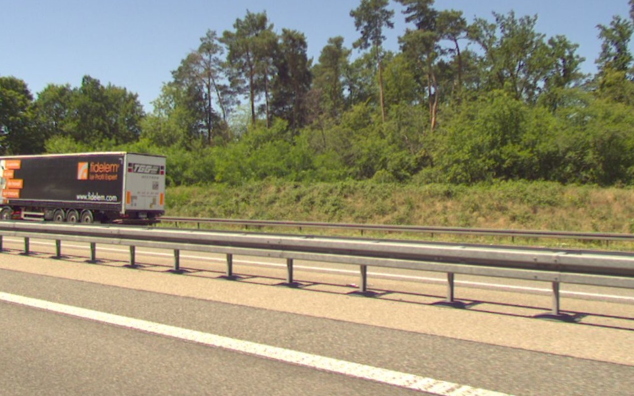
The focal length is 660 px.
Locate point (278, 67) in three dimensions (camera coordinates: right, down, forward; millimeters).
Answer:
(-3827, -12432, 64015)

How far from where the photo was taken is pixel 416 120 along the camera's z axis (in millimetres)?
58332

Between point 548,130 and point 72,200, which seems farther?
point 548,130

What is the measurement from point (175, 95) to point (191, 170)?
4108cm

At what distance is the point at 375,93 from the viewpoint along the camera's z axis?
67148 millimetres

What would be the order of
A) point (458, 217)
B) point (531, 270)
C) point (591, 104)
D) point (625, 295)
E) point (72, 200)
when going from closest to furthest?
point (531, 270) < point (625, 295) < point (72, 200) < point (458, 217) < point (591, 104)

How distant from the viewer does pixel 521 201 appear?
122ft

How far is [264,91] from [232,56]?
4839 millimetres

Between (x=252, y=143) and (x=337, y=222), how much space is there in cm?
2080

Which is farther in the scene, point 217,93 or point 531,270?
point 217,93

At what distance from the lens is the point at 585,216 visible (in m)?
34.5

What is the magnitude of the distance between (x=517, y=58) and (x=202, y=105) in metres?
31.8

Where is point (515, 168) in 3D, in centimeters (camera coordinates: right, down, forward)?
(1476, -217, 5024)

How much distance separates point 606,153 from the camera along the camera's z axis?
47.4 metres

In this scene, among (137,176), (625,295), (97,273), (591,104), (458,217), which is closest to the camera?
(625,295)

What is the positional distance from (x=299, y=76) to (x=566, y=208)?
1509 inches

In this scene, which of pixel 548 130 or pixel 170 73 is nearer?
pixel 548 130

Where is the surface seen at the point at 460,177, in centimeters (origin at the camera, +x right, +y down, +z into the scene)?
(1021, -147, 4821)

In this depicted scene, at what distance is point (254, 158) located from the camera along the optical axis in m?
54.5

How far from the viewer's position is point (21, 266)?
12242 millimetres

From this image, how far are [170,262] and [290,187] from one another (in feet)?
109

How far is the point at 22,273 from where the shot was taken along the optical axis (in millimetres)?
11377

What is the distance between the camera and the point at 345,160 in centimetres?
5651
